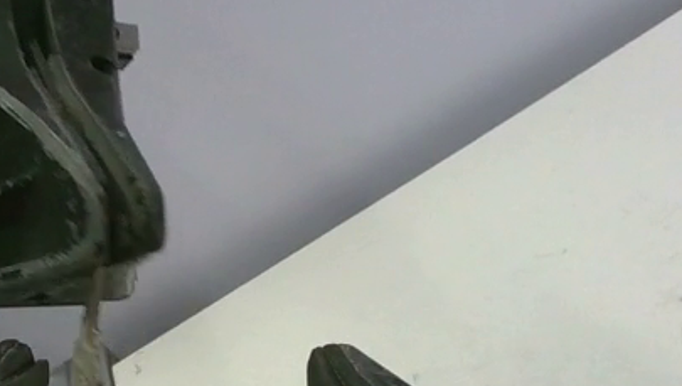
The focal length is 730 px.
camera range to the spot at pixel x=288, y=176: 75.9 cm
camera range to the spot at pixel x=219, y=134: 71.3 cm
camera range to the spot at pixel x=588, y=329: 54.3 cm
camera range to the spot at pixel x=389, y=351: 59.5 cm
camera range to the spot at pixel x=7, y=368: 11.5 cm
